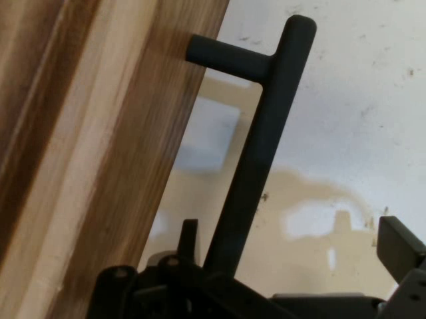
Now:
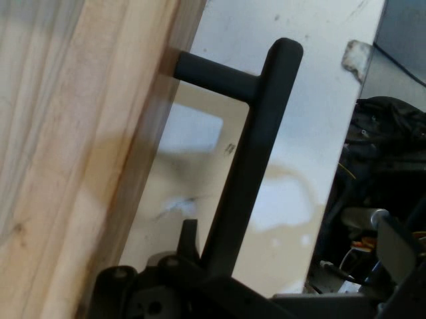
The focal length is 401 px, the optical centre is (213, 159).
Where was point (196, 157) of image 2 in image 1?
out of view
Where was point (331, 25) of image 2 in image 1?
out of view
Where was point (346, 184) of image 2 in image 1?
out of view
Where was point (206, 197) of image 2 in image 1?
out of view
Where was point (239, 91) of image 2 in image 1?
moved
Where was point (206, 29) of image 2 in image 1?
out of view
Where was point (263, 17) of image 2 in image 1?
out of view
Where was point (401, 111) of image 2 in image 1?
out of view
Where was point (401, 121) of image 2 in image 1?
out of view
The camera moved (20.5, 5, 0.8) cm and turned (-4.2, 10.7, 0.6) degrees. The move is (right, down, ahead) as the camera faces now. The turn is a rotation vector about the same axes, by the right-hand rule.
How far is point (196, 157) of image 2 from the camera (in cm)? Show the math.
In image 1: out of view, so can't triangulate
Estimated depth ≈ 25.8 cm
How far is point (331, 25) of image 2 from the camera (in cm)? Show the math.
In image 1: out of view, so can't triangulate
Estimated depth ≈ 26.6 cm
